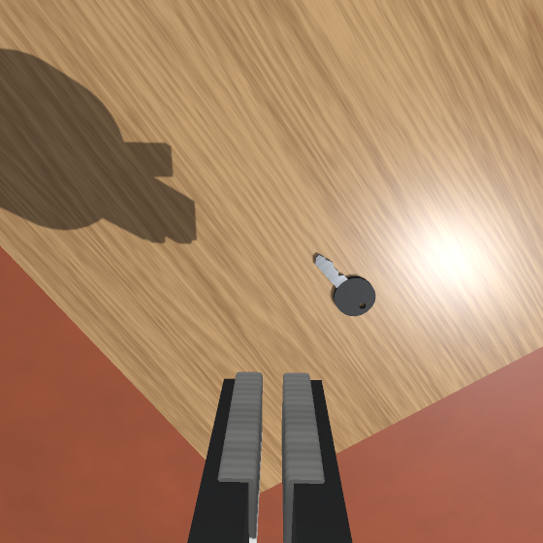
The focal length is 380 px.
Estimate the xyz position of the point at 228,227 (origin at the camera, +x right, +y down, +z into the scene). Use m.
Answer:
(-0.025, -0.025, 0.214)

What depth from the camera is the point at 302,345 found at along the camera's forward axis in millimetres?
238

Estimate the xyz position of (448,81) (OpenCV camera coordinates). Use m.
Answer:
(0.088, -0.095, 0.187)

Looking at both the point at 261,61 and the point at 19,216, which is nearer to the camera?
the point at 261,61

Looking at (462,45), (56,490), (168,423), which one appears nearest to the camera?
(462,45)

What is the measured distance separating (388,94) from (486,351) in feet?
0.54

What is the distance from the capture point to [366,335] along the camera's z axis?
234mm

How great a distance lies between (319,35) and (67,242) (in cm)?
17.8

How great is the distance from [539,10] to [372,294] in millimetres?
158

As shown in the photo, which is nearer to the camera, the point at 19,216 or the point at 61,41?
the point at 61,41

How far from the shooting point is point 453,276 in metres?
0.22

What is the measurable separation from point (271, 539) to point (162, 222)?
0.850 feet

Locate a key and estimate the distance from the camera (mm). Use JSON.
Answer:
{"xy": [347, 289], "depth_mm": 220}

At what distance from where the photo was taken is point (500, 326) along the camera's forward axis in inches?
9.02

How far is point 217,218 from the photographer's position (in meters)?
0.21

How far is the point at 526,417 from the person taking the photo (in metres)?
0.25

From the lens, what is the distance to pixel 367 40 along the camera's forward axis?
0.18 meters

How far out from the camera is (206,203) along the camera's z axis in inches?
8.28
